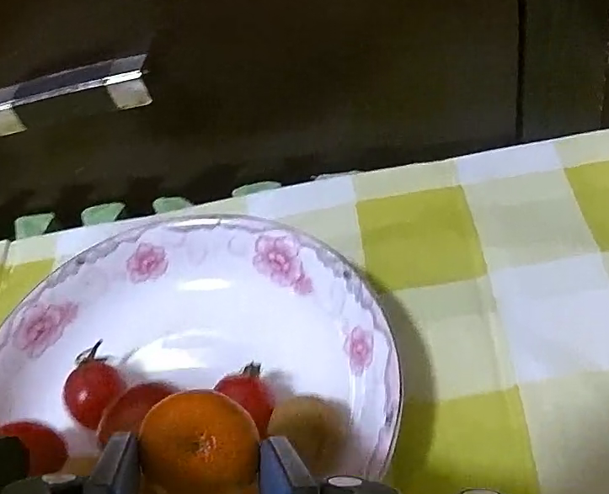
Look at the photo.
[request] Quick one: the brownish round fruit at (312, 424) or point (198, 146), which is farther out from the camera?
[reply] Point (198, 146), I'd say.
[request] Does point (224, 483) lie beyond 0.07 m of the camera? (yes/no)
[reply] Yes
